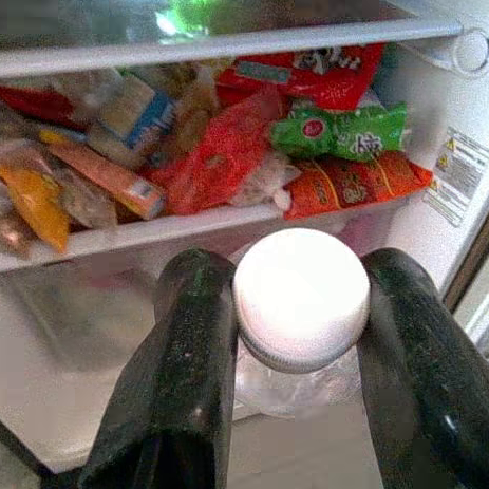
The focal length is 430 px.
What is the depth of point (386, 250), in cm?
9.9
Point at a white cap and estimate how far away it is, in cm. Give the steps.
Location: (299, 284)
Opposite edges: (289, 230), (316, 369)
Apparent span = sqrt((316 - 289)^2 + (369 - 230)^2) = 142 px
Physical span ≈ 2.9 cm
Distance from the camera = focal length * physical span / apparent span = 430 * 2.9 / 142 = 8.8 cm
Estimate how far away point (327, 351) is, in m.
0.083
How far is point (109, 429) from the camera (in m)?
0.061
